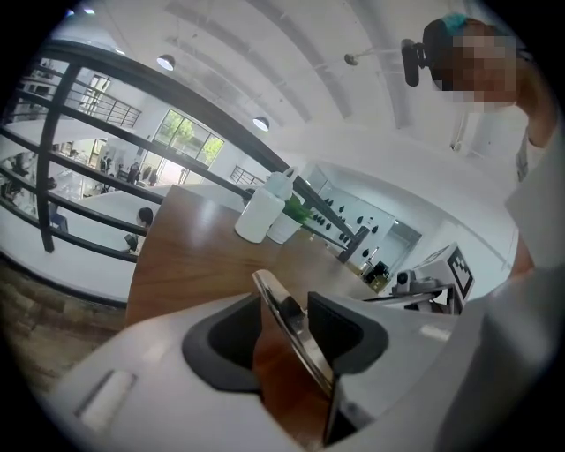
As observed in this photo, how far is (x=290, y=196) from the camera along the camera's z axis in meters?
0.34

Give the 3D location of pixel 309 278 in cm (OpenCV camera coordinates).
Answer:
(6.9, 13.9, 34.9)

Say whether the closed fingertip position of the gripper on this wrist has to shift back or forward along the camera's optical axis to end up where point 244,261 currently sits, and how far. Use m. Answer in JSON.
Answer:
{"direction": "forward", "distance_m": 0.129}

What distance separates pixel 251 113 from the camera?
14.349 feet

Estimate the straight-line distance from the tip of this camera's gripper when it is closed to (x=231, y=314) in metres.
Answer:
0.06

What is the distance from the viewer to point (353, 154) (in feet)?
8.10

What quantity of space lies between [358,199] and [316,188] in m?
1.47

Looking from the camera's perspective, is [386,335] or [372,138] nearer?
[386,335]

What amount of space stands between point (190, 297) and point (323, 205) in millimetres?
966

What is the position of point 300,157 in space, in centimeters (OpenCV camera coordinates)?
(48.9, -209.7, 369.3)

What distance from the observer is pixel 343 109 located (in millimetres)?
2532

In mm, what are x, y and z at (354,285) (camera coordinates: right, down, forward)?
(335, 277, 566)

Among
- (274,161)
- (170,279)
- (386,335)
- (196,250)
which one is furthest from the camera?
(274,161)

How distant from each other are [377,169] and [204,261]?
2893mm

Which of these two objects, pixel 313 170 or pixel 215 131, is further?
pixel 313 170

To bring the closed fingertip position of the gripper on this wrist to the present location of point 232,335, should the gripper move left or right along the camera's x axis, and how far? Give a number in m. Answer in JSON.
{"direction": "left", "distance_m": 0.035}

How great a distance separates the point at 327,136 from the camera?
3057 millimetres

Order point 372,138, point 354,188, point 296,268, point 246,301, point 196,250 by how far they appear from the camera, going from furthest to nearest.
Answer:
1. point 354,188
2. point 372,138
3. point 296,268
4. point 196,250
5. point 246,301

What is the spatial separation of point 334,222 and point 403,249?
4326mm

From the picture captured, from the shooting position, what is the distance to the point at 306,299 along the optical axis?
250 millimetres

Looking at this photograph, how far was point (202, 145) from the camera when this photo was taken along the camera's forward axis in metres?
4.66

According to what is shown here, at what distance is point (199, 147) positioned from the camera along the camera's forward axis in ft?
15.31

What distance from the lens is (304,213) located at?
41.2 centimetres

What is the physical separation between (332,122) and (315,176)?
1718mm

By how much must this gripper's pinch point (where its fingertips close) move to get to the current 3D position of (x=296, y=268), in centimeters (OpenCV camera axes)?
(2.5, 5.9, 24.3)

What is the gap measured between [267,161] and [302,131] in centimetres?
426.7

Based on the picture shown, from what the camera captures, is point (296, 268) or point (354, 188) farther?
point (354, 188)
